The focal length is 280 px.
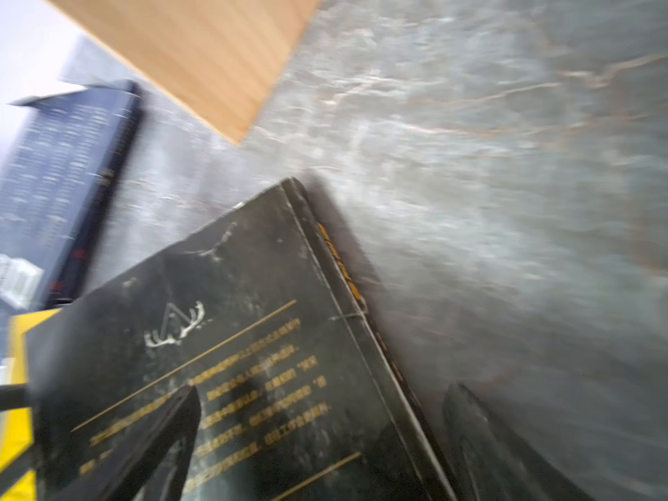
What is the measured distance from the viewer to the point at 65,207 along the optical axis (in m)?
0.213

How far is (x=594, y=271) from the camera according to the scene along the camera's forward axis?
93 millimetres

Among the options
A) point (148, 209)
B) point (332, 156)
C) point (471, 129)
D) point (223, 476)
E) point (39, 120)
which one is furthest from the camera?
point (39, 120)

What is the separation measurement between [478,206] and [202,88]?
142mm

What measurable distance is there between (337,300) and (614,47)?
128 mm

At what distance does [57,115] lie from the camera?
0.792 ft

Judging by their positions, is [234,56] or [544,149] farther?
[234,56]

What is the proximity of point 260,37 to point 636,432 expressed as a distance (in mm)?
210

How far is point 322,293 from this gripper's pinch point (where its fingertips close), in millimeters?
34

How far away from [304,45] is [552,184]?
14.9cm

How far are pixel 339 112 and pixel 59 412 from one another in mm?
179

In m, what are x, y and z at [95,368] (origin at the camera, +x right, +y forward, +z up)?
(-0.101, 0.116, -0.047)

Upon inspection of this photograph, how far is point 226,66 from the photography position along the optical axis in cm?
14.4

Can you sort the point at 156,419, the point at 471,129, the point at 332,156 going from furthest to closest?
the point at 332,156 → the point at 471,129 → the point at 156,419

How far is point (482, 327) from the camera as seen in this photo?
102 millimetres

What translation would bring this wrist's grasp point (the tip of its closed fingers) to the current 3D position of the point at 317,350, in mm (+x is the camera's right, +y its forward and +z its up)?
(0, 1, 16)

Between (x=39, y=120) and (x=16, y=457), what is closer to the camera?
(x=16, y=457)

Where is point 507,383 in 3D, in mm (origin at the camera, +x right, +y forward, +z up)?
(56, 96, -41)

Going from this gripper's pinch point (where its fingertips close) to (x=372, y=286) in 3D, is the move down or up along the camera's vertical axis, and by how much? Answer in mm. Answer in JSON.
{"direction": "up", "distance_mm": 33}

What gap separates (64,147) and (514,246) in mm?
333

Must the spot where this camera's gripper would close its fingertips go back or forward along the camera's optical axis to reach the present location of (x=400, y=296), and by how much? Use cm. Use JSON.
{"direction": "forward", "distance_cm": 2.0}

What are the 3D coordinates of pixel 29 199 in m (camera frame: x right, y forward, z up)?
(-0.263, 0.228, 0.041)

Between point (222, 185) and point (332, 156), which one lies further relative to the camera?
point (222, 185)

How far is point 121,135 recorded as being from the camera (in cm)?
21.7

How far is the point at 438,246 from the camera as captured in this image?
113mm

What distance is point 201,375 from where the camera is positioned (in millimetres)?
104

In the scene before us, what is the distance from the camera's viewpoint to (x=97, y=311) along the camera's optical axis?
12.5cm
